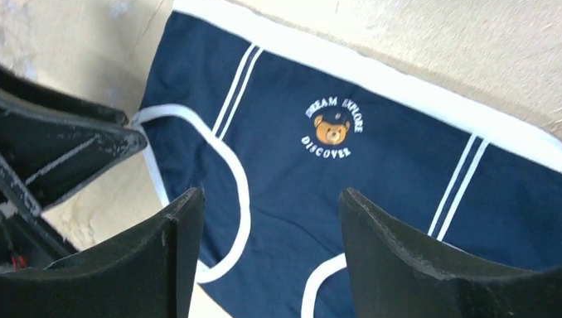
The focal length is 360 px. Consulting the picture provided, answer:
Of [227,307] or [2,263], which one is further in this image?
[2,263]

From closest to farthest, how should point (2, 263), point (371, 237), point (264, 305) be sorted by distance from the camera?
point (371, 237), point (264, 305), point (2, 263)

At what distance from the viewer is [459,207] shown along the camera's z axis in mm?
198

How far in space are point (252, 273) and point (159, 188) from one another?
0.341 feet

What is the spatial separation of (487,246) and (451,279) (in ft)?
0.545

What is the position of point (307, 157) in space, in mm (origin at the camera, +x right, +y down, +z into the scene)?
(16, -1, 228)

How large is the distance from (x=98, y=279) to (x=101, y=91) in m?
0.282

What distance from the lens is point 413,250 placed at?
8.3 cm

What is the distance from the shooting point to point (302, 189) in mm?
235

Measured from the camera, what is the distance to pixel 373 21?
19.9cm

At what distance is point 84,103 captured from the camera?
0.865 ft

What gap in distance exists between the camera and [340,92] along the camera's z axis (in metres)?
0.210

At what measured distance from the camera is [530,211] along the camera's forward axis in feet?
0.602

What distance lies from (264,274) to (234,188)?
0.222 ft

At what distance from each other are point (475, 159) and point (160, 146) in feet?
0.722

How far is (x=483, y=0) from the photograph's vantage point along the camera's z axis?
6.92 inches

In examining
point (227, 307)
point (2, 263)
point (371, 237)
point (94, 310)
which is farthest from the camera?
point (2, 263)

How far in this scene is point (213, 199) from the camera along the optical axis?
273mm

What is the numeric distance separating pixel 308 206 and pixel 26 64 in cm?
30.5

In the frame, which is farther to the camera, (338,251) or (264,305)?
(264,305)

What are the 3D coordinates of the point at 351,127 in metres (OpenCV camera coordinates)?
(0.042, -0.019, 0.214)

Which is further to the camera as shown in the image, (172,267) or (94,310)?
(172,267)

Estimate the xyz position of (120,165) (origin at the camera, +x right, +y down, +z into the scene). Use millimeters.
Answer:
(-142, 6, 314)
